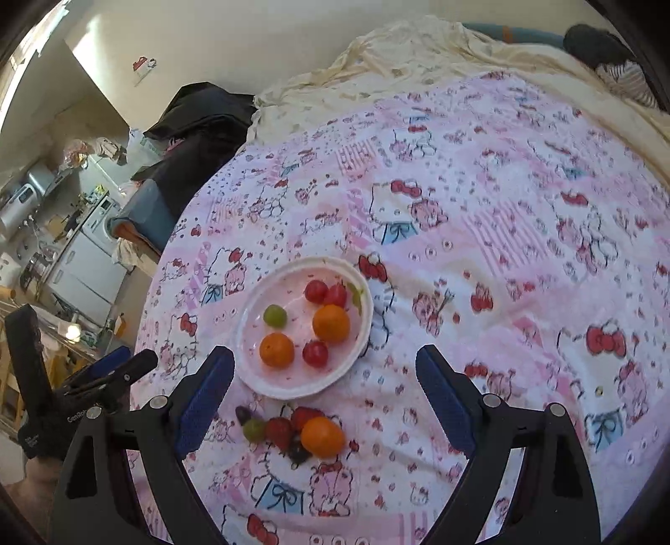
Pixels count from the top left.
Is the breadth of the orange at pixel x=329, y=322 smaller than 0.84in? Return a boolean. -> false
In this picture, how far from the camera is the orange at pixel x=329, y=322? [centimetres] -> 28.4cm
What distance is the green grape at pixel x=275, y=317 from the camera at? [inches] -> 13.4in
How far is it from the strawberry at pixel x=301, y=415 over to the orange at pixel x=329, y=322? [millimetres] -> 108mm
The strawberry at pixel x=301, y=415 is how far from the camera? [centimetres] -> 24.8cm
